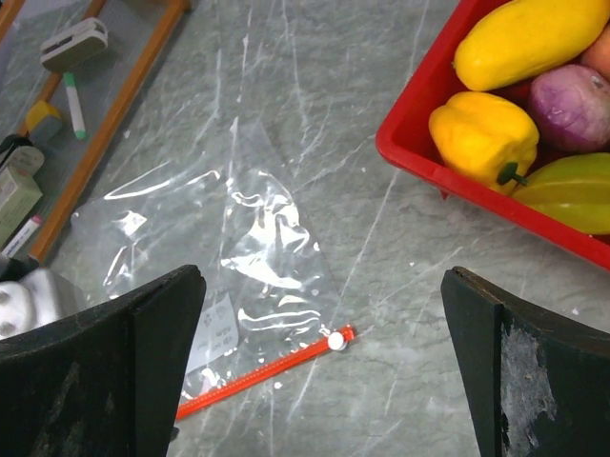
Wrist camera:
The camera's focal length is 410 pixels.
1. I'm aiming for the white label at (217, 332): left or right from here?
left
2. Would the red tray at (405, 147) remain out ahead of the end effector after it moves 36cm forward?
no
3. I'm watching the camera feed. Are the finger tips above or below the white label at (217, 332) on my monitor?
above
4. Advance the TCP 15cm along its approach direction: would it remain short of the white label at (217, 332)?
no
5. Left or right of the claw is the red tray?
right
